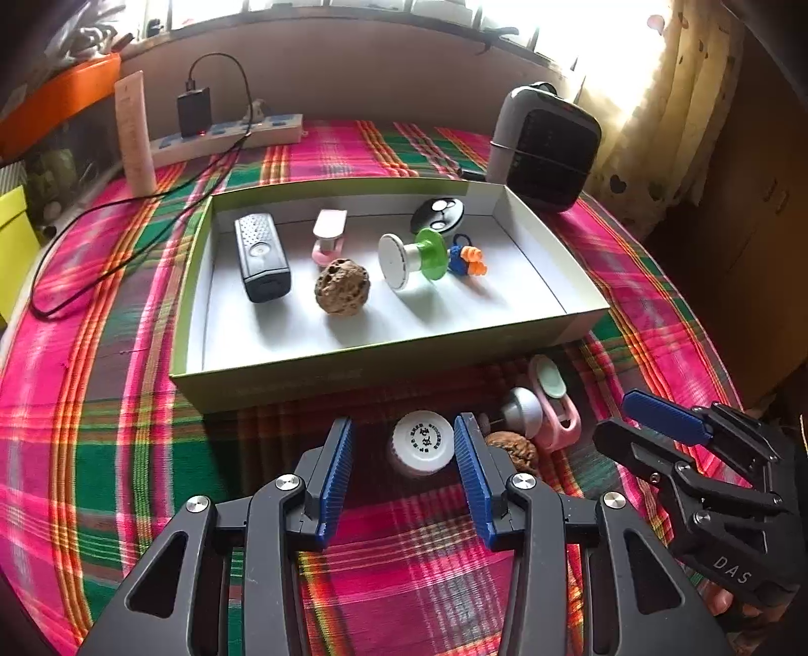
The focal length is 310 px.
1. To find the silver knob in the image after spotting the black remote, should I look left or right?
right
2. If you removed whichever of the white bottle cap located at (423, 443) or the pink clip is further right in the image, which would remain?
the white bottle cap
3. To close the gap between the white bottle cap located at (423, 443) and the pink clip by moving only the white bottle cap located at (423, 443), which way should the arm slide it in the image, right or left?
right
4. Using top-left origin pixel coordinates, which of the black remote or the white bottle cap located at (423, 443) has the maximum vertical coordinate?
the white bottle cap
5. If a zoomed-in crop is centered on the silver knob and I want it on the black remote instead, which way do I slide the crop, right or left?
left
